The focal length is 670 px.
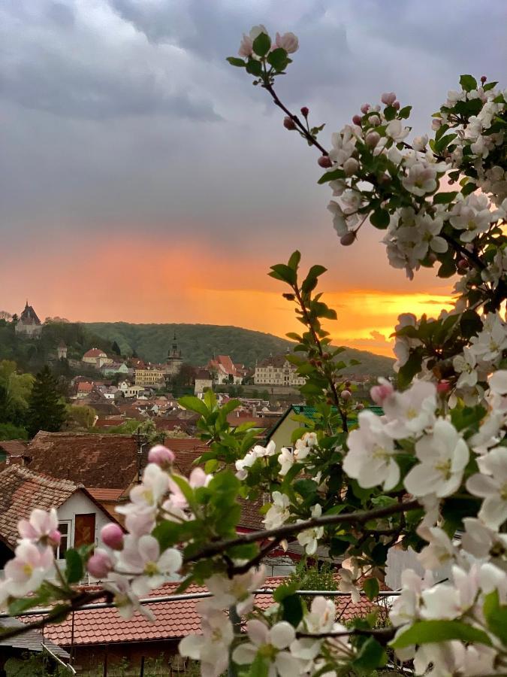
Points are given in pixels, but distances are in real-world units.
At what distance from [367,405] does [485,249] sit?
495 millimetres

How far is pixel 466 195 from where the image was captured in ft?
4.66

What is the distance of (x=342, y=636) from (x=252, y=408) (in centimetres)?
2955

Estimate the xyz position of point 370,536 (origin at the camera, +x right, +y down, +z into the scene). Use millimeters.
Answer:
(208, 351, 1183)

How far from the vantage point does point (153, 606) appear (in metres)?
6.11

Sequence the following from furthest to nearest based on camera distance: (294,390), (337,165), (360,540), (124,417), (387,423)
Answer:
(124,417) > (294,390) > (360,540) > (337,165) > (387,423)

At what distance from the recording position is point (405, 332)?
94cm

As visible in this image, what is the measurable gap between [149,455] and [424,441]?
0.79 ft

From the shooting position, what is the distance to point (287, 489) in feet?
3.87

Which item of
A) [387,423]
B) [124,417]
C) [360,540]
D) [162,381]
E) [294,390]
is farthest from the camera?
[162,381]

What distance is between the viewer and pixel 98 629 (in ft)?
22.8

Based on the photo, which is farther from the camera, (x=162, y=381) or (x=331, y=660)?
(x=162, y=381)

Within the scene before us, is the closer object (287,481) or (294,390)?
(287,481)

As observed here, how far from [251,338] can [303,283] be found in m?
53.4

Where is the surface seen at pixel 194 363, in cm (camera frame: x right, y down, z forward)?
(-499, 214, 5688)

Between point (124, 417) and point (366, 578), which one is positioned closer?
point (366, 578)

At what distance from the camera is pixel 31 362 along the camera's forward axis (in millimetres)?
53000

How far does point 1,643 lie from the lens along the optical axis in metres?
0.61

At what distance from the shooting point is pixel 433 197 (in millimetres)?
983

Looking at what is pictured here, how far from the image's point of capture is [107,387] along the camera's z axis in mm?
60031

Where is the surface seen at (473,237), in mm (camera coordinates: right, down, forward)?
(330, -151, 1000)

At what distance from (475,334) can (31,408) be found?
38.3 metres

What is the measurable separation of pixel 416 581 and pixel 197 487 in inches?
7.6
